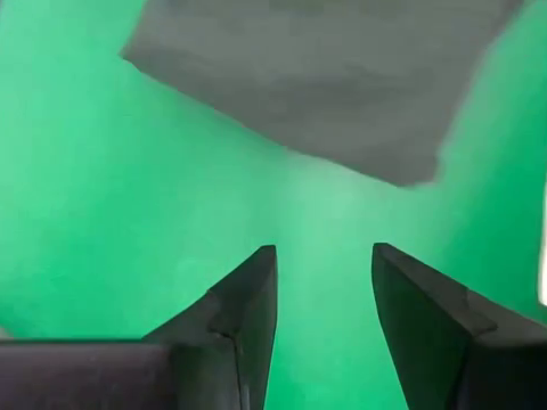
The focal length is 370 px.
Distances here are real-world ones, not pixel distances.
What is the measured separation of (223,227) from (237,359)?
21.8 cm

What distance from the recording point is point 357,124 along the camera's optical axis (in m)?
0.255

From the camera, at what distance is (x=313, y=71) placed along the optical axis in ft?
0.800

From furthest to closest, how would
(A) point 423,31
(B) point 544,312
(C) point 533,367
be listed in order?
(B) point 544,312, (A) point 423,31, (C) point 533,367

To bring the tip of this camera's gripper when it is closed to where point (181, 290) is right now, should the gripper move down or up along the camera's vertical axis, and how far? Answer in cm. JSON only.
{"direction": "down", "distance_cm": 5.1}

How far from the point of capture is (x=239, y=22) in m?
0.234

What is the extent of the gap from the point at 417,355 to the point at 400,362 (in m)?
0.012

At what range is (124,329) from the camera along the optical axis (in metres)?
0.314

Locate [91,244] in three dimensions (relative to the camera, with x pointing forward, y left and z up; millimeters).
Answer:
(287, 139, -30)

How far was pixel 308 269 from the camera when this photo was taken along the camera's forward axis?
0.968ft

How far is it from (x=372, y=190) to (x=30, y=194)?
0.251 metres

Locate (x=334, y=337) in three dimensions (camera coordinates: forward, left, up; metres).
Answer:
(0.318, -0.053, -0.115)

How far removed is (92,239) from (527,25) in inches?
13.49

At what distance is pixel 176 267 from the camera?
0.294 meters

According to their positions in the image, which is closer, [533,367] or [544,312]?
[533,367]

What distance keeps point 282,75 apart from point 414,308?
0.200 metres

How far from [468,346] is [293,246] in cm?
23.0

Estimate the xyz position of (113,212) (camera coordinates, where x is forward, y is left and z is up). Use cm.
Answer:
(27.8, 11.9, -0.5)

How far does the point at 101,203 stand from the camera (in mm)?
276

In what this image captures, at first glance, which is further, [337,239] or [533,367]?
[337,239]

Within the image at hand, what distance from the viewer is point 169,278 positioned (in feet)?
0.975

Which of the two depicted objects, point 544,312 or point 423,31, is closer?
point 423,31

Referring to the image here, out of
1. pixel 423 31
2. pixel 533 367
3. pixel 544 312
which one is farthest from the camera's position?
pixel 544 312

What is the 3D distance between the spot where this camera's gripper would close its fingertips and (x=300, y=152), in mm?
162

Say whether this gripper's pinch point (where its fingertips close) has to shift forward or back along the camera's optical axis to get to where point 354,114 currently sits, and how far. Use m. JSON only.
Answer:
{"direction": "forward", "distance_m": 0.145}

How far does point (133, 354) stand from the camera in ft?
0.113

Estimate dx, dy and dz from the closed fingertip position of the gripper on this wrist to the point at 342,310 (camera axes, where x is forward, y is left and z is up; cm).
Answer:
(20.0, -4.4, -7.0)
